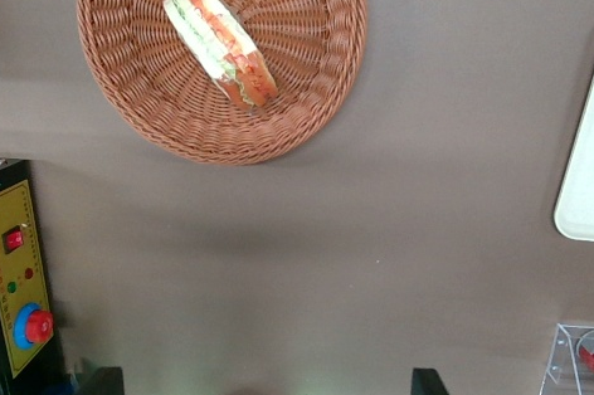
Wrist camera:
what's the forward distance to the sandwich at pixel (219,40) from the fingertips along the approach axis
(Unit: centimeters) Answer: 31.2cm
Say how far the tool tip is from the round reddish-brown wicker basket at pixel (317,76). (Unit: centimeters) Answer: 43.2cm
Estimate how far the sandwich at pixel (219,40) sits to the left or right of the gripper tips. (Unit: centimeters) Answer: 6.7cm left
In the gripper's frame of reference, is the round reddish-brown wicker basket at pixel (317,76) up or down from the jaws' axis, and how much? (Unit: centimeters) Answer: 14.6cm up
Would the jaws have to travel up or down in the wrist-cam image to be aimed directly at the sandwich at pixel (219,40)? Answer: Up
